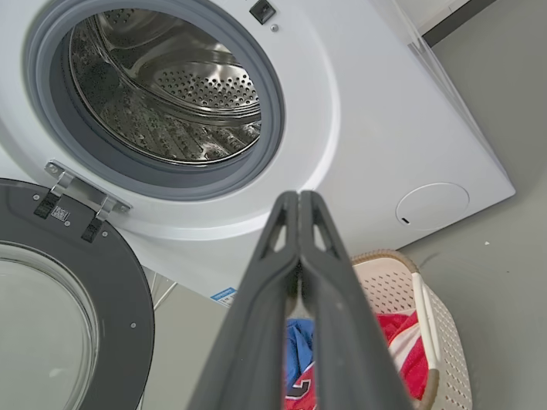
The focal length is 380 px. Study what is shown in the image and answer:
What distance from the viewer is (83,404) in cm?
56.7

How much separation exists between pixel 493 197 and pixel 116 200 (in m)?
0.608

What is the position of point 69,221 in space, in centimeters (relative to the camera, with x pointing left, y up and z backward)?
(31.1, -2.5, -59.4)

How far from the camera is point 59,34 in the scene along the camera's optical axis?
0.440m

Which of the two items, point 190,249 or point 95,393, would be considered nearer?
point 95,393

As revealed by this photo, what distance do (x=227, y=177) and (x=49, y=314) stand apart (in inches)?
12.43

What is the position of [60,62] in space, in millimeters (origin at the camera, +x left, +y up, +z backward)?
(281, 188, -502)

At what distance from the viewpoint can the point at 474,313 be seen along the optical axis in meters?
0.557

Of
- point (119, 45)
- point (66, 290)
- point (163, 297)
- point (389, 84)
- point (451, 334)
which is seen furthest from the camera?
point (163, 297)

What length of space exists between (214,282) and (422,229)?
1.362 feet

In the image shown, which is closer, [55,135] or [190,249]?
[55,135]

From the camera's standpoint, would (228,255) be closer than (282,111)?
No

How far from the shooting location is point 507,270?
552 millimetres

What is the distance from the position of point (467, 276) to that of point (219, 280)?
0.454 m

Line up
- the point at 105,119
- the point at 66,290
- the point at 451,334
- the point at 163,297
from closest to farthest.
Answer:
1. the point at 451,334
2. the point at 66,290
3. the point at 105,119
4. the point at 163,297

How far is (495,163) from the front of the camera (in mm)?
531

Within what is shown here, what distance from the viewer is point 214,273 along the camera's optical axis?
2.511 feet

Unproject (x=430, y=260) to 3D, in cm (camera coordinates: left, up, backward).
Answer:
(-27.1, -9.6, -65.6)

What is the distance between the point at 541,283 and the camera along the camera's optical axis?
0.509 metres

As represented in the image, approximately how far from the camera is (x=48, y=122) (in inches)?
21.56

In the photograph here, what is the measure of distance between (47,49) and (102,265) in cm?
32.1

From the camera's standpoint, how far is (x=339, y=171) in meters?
0.546

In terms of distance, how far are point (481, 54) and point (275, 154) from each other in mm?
616
